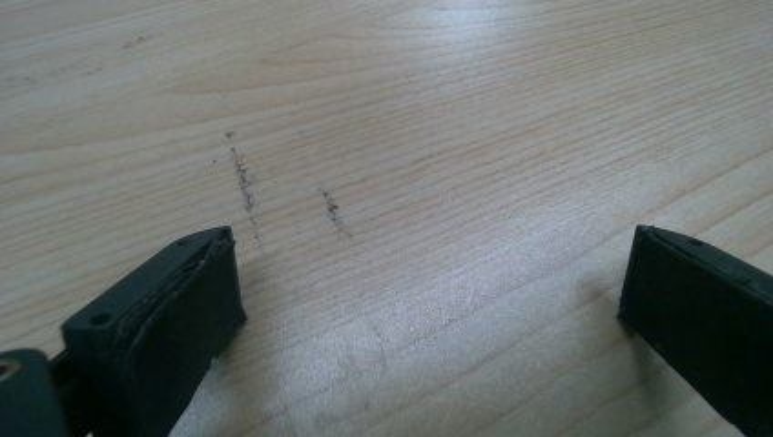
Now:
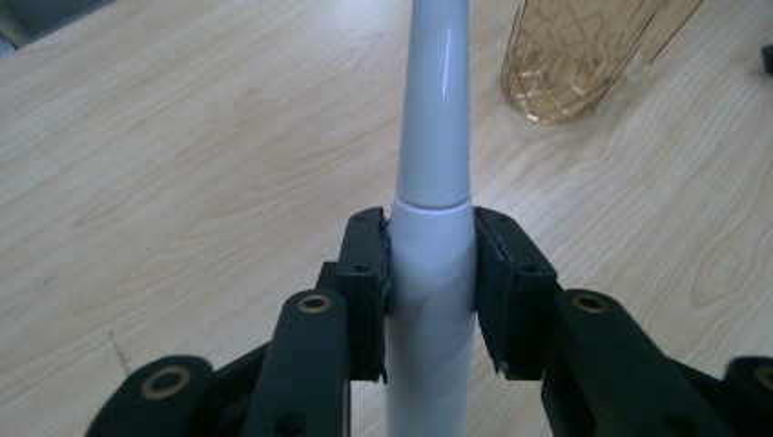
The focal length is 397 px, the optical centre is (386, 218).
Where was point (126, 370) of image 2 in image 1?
[247, 198]
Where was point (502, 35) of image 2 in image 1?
out of view
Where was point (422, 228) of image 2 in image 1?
moved
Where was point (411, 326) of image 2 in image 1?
moved
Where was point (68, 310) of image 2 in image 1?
[166, 84]
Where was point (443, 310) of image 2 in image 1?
moved
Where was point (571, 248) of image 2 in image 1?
out of view
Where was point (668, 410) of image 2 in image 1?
on the gripper
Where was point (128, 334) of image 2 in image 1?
[260, 141]
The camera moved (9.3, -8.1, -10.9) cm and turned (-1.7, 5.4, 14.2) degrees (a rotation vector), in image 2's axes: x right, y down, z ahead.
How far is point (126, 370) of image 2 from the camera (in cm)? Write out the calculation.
Match in image 1: (247, 198)
Lens distortion: small
With the camera's turn undone = (247, 198) rotated by (1.7, -5.4, -14.2) degrees = (202, 226)
Shift in y = 226 - 370 = -144 px
Pixels from centre = 226 - 218 = 8 px
Depth = (focal length * move down - pixels from centre * move ahead) / shift = (397 * (-8.1) - 8 * (-10.9)) / (-144) = (-3215.7 - (-87.2)) / (-144) = -3128.5 / (-144) = 21.7 cm
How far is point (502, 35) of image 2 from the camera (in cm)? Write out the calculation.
Match in image 1: out of view, so can't triangulate
Estimated depth ≈ 30.8 cm
